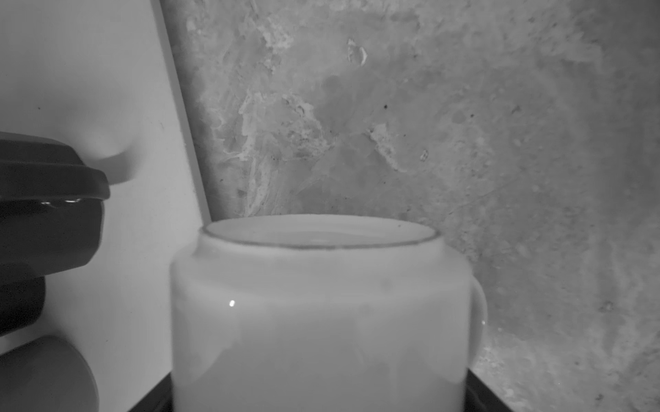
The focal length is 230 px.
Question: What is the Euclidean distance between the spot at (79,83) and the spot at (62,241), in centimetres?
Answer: 9.4 cm

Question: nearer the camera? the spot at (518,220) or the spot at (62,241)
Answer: the spot at (518,220)

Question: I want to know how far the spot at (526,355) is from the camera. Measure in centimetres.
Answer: 10.9 cm

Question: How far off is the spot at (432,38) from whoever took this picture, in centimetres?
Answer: 10.5 cm

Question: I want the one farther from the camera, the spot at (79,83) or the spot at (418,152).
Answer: the spot at (79,83)

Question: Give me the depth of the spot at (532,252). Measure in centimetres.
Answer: 10.4 cm

